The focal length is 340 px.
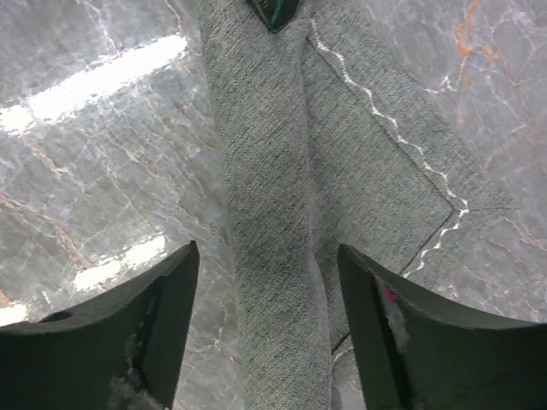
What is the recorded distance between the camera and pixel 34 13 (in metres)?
0.15

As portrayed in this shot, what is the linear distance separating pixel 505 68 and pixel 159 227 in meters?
0.21

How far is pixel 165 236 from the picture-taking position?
180 mm

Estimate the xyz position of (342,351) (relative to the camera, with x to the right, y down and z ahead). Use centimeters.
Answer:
(4.5, 9.4, 21.5)

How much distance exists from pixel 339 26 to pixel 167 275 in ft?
0.48

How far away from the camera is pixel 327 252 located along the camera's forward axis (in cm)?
19.7

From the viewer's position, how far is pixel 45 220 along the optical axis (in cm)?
16.8

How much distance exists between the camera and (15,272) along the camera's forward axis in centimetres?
17.2

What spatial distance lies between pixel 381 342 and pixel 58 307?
0.560 feet

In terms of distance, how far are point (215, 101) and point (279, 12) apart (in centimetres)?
4.5

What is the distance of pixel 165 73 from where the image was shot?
0.16 meters

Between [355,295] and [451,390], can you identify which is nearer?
[451,390]

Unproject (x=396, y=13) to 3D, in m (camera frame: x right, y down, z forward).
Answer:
(0.065, -0.100, 0.172)

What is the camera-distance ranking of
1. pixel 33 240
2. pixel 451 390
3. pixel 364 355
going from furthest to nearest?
pixel 33 240, pixel 364 355, pixel 451 390

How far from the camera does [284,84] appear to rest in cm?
14.5

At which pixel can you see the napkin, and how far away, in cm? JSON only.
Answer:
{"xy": [273, 172], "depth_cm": 15.0}

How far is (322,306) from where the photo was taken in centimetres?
17.4

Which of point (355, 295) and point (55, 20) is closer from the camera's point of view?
point (355, 295)
